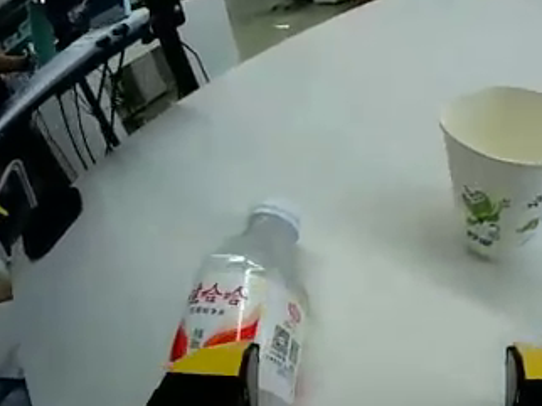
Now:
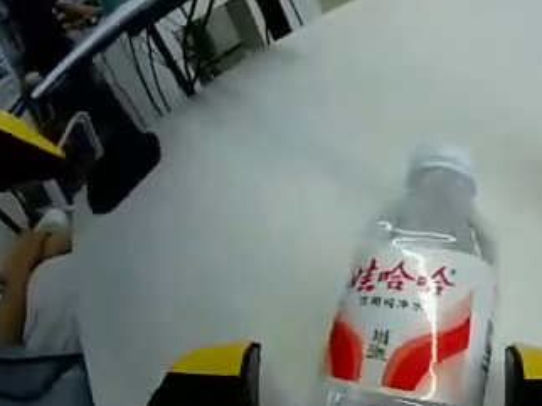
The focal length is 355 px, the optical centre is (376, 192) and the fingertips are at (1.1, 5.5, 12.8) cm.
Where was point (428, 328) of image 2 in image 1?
[225, 327]
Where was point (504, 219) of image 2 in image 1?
[333, 253]
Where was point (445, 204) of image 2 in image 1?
[267, 241]
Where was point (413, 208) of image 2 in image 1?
[242, 244]
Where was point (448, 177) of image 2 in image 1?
[271, 221]
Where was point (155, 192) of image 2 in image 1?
[78, 245]
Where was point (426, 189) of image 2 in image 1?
[255, 230]
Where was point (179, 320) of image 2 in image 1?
[99, 359]
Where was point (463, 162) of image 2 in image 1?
[285, 208]
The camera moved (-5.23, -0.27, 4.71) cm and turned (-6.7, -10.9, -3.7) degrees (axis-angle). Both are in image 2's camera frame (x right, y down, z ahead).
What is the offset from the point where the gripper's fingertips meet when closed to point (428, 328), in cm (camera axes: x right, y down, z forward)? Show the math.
Same point in image 1: (225, 327)
Lens distortion: too large to triangulate
Depth ≈ 9.5 cm
Right of the camera ≈ 1.5 cm
Down from the camera ≈ 3.8 cm
Offset = (right, down, depth) - fingertips = (1.5, 3.8, 9.5) - (1.1, 5.5, 12.8) = (0.4, -1.7, -3.3) cm
Between the fingers? maybe
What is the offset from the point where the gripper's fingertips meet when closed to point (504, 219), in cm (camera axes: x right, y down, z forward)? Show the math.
Same point in image 1: (333, 253)
Lens distortion: small
With the camera's turn undone = (333, 253) rotated by (6.7, 10.9, 3.7) degrees = (398, 210)
Disparity in x = 398 - 504 = -106 px
Pixels from centre = 398 - 376 = 22 px
Depth = (focal length * move right - pixels from centre * move ahead) / disparity = (355 * (-5.23) - 22 * 4.71) / (-106) = (-1856.65 - 103.62) / (-106) = -1960.27 / (-106) = 18.5 cm
Right of the camera ≈ 7.0 cm
Down from the camera ≈ 1.5 cm
Offset = (right, down, depth) - fingertips = (7.0, 1.5, 18.5) - (1.1, 5.5, 12.8) = (5.9, -4.0, 5.7) cm
Between the fingers? no
